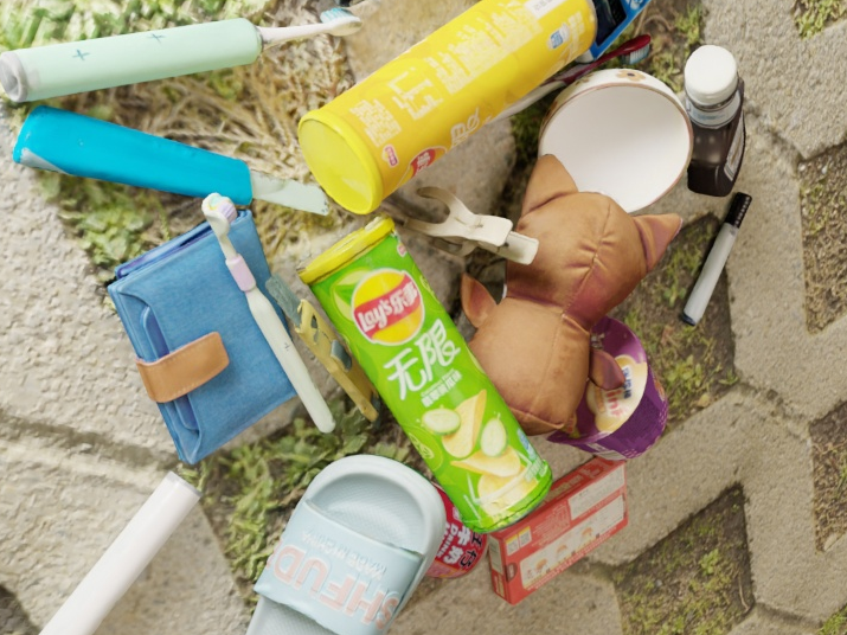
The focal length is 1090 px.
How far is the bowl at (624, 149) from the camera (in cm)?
81.5
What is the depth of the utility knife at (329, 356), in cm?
72.0
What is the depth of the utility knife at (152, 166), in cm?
64.0
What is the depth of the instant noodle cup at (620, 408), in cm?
89.2
